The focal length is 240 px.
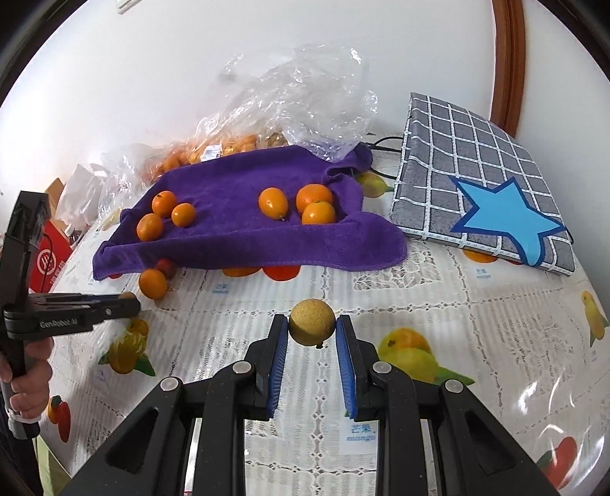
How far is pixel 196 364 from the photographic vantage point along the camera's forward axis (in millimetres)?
160

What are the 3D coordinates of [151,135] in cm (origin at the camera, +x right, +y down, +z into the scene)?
(-41.3, -30.8, 49.8)

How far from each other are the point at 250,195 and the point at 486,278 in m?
0.295

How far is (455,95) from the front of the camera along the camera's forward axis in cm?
37.4

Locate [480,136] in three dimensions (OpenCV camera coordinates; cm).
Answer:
(27.5, -18.2, 27.4)

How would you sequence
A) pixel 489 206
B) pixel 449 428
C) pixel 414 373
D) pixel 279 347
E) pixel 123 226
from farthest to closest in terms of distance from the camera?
pixel 123 226, pixel 489 206, pixel 414 373, pixel 279 347, pixel 449 428

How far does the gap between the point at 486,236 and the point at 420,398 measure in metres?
0.190

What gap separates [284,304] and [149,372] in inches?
5.44

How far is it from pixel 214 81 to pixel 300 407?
0.581 metres

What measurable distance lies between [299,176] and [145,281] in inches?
9.47

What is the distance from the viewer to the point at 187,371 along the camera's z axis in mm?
156

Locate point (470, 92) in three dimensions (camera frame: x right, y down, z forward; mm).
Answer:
(366, -357, 356)

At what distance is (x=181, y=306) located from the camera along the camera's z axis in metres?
0.205

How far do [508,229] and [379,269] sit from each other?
150mm

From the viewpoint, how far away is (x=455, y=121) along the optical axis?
29.7 cm

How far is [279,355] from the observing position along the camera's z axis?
0.279 ft

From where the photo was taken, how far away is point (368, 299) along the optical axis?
0.182m

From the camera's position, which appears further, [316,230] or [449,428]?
[316,230]

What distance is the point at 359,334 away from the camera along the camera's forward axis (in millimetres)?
163

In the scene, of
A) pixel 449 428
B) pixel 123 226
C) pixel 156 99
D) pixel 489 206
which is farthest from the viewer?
pixel 156 99

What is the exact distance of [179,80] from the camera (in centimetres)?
39.6

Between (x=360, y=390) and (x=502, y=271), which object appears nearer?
(x=360, y=390)

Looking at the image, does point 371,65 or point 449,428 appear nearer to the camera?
point 449,428
